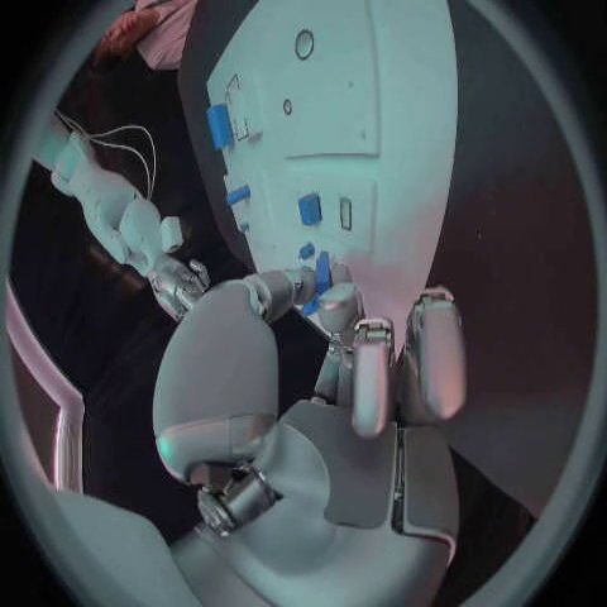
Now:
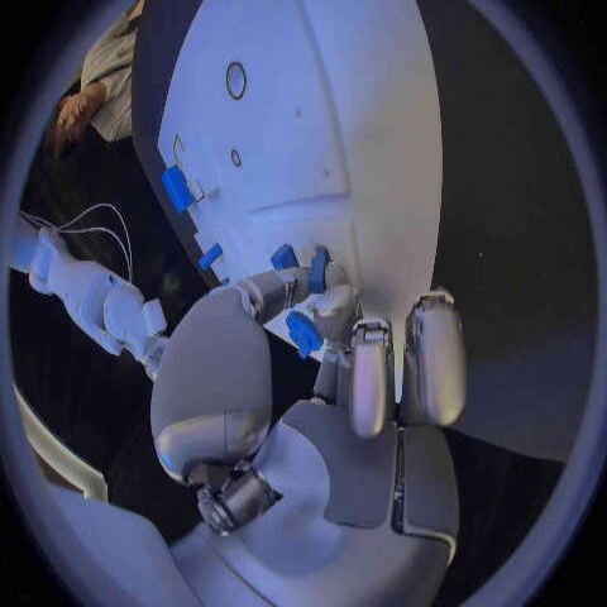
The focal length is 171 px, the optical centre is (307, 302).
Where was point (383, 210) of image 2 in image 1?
[402, 179]
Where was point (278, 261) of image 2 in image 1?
[304, 206]
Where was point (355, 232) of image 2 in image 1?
[377, 192]
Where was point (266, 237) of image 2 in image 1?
[296, 184]
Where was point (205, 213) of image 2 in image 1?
[241, 154]
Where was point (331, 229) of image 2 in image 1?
[357, 186]
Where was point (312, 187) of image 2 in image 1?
[349, 146]
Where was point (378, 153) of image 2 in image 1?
[406, 133]
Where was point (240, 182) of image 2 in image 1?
[286, 129]
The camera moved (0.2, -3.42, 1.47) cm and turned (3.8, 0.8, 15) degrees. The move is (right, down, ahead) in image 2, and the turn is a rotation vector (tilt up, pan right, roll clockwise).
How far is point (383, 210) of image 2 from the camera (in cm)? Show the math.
Same point in image 1: (402, 179)
Lens distortion: too large to triangulate
Depth ≈ 8.6 cm
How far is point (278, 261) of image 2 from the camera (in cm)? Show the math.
Same point in image 1: (304, 206)
Lens distortion: too large to triangulate
Depth ≈ 13.9 cm
